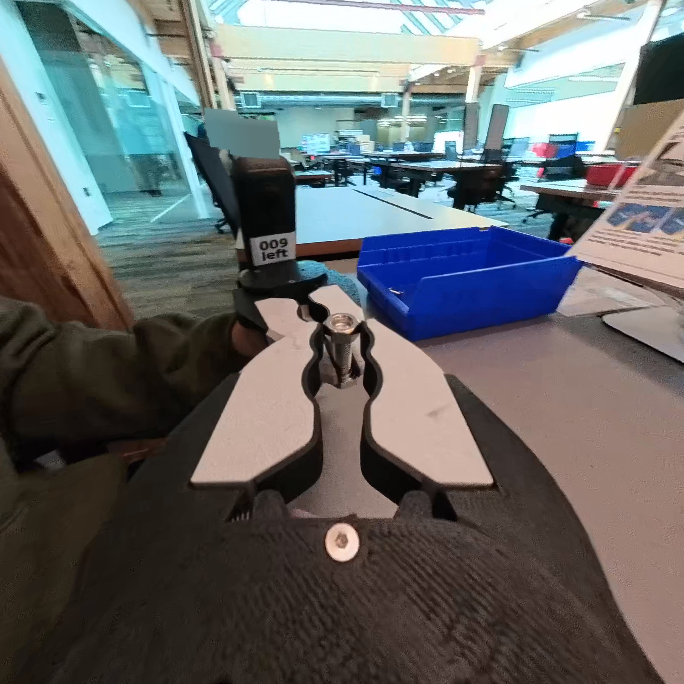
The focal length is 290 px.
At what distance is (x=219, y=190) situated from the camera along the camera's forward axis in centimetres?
105.7

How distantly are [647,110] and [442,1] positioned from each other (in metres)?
5.94

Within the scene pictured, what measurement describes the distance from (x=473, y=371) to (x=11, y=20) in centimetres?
574.1

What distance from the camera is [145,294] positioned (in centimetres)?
234.8

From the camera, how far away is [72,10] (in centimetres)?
331.5

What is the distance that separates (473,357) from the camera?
38.8 cm

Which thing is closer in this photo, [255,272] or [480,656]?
[480,656]

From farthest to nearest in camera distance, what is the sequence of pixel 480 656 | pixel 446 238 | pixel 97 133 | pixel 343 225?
1. pixel 97 133
2. pixel 343 225
3. pixel 446 238
4. pixel 480 656

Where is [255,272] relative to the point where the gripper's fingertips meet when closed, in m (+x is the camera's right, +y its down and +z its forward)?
(-0.073, -0.051, 0.098)

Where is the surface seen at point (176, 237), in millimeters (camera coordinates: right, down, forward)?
(-2219, -1400, 3857)

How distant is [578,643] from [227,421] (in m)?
0.08

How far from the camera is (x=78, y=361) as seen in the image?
26.7cm

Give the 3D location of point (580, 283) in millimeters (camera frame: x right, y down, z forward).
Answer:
(486, -120, 584)

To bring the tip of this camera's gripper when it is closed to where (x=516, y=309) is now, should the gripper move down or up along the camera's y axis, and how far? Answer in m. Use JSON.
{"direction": "up", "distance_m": 0.042}

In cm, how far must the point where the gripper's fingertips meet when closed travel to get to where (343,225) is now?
79.9

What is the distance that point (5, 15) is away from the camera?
2990 mm

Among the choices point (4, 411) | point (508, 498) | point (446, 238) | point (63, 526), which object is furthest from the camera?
point (446, 238)

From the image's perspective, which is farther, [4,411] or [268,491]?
[4,411]

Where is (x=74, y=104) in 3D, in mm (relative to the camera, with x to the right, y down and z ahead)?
(-3524, -3130, 3782)

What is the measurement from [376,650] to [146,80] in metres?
7.16

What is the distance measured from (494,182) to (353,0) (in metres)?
4.36

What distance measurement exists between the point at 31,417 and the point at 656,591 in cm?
48.6

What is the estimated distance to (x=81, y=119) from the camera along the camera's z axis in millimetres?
3876

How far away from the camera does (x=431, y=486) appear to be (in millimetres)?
63

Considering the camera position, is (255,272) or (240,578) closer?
(240,578)

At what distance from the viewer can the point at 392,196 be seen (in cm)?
135.5

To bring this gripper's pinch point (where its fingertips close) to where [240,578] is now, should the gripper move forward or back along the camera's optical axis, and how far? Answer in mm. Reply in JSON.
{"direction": "back", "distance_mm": 99}
